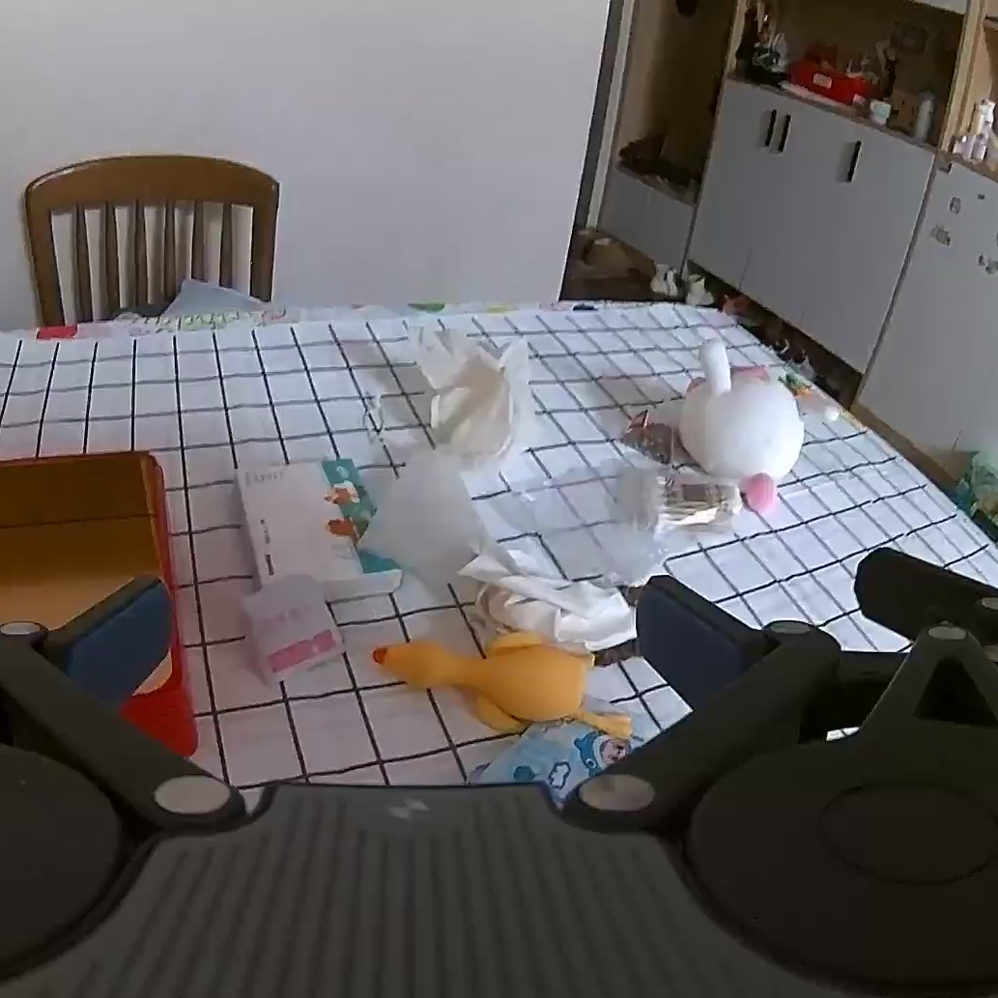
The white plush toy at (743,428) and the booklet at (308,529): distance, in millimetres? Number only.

338

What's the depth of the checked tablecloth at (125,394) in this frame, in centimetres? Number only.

57.8

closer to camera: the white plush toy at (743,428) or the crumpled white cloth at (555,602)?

crumpled white cloth

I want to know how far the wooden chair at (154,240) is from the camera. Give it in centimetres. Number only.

122.5

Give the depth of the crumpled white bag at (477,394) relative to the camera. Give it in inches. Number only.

21.0

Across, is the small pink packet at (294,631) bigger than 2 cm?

yes

